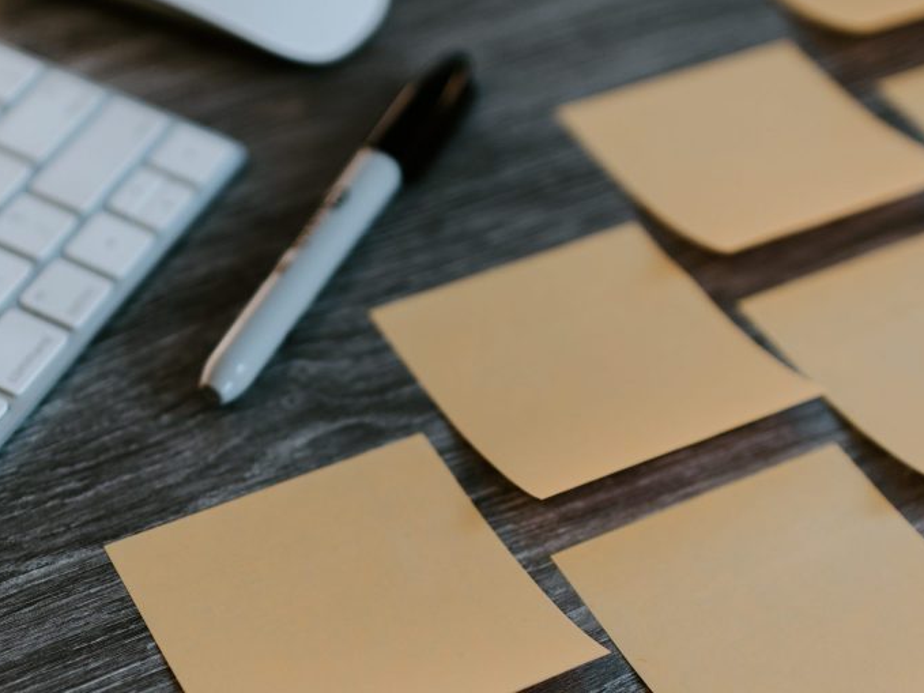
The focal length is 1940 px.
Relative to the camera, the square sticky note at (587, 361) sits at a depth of 46.1 cm.
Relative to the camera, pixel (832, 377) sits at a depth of 46.1 cm.
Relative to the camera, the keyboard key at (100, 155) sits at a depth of 48.2 cm.
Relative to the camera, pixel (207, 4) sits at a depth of 51.8 cm.
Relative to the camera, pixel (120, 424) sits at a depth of 44.6 cm.
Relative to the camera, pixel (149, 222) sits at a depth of 47.3 cm.
